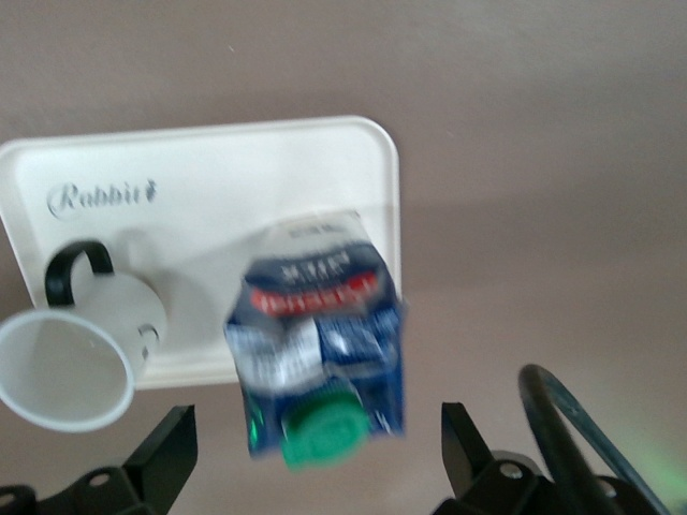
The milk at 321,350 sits 1.1 inches from the gripper's fingertips.
